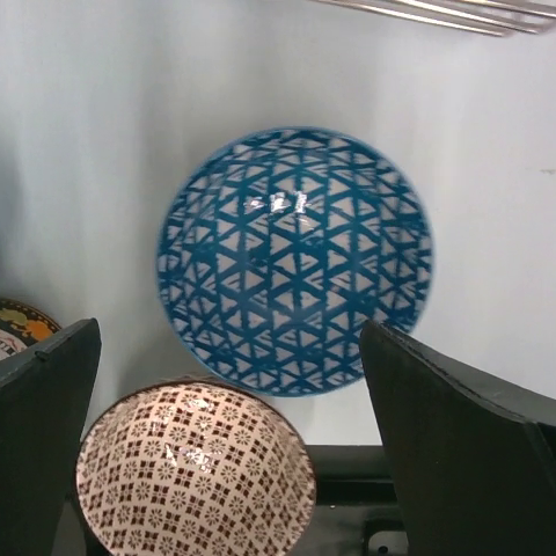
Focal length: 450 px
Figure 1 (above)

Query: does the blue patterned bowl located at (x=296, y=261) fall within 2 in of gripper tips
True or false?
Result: False
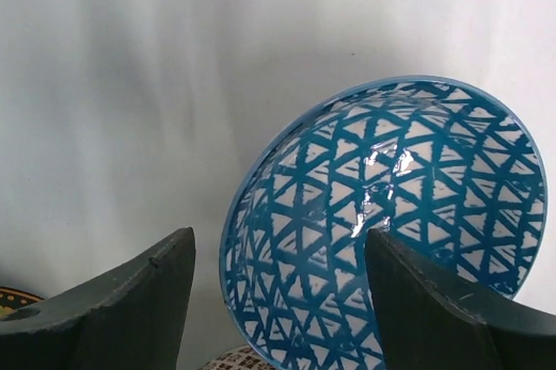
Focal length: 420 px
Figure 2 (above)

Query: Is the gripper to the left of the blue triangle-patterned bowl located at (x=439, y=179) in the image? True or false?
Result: True
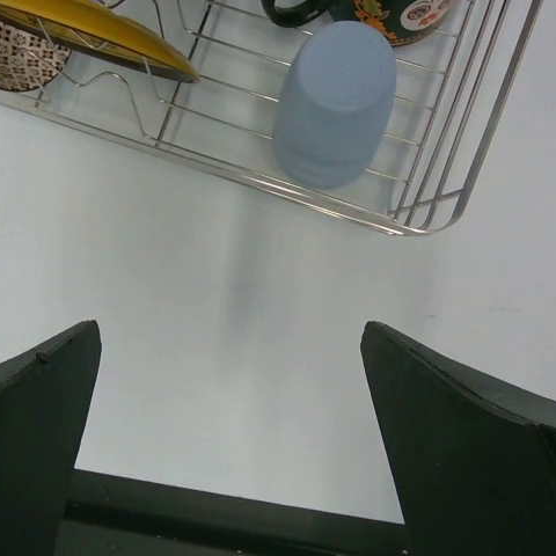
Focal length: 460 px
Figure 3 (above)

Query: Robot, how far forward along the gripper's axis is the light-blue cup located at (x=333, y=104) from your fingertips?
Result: 5.4 in
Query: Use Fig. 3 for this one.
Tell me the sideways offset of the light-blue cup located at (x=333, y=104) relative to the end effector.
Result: 2.1 in to the right
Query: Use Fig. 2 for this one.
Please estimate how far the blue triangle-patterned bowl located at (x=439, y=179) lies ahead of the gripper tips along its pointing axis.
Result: 1.3 in
